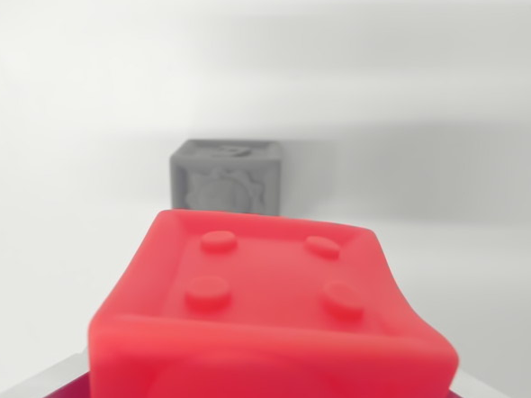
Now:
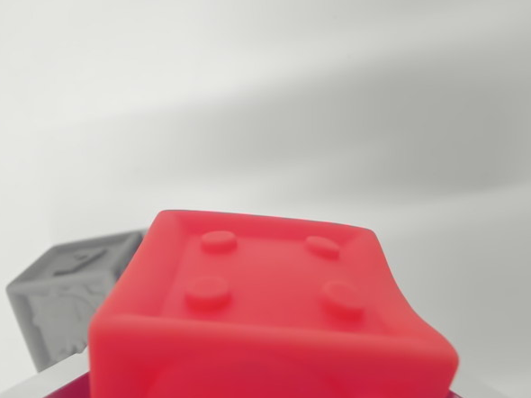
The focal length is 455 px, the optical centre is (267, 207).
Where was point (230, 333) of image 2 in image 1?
moved
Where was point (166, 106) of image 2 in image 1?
[343, 19]
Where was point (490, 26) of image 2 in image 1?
out of view
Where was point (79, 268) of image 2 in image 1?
[238, 157]
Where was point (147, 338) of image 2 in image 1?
moved
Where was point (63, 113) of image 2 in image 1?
[240, 4]
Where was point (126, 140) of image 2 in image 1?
[293, 46]
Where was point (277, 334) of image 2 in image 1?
moved
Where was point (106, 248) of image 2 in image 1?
[251, 149]
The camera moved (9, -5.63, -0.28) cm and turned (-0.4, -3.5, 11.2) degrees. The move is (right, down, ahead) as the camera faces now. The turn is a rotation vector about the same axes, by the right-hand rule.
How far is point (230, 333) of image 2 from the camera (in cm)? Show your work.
In image 1: it moved, so can't triangulate
Depth by eye ~ 6.7 cm
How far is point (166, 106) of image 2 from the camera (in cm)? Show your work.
In image 1: (343, 19)
Lens distortion: small
Without the rotation = (343, 19) rotated by (0.4, 3.5, -11.2) degrees = (333, -1)
Shift in x = 333 - 166 = 167 px
Pixels from centre = 333 - 267 = 66 px
Depth = (focal length * move right - pixels from centre * move ahead) / shift = (455 * 9 - 66 * (-0.28)) / 167 = (4095 - (-18.48)) / 167 = 4113.48 / 167 = 24.6 cm
